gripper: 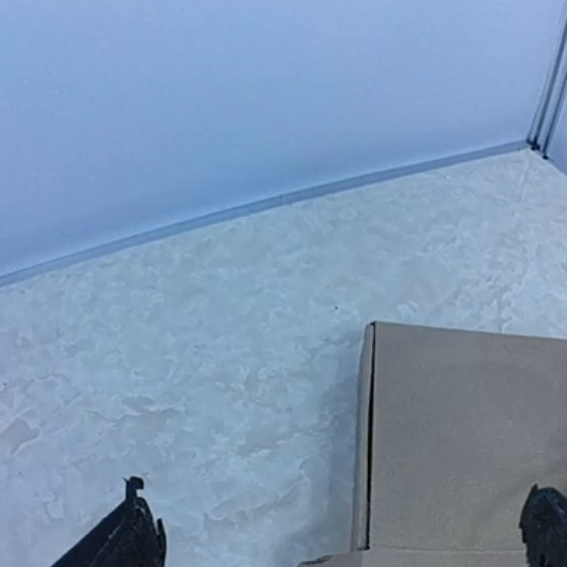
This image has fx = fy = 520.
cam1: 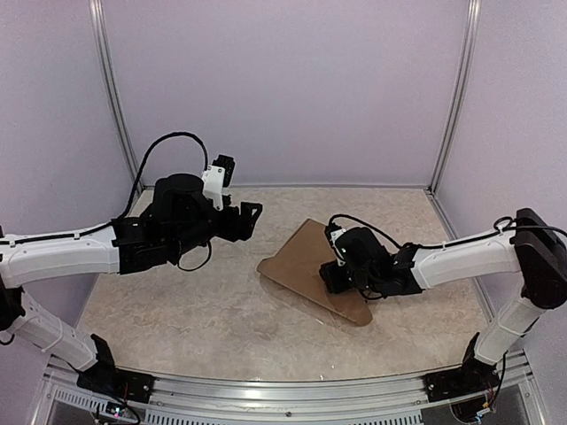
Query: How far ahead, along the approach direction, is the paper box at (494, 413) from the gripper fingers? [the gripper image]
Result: 7.8 in
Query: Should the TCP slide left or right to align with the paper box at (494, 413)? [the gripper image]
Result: right
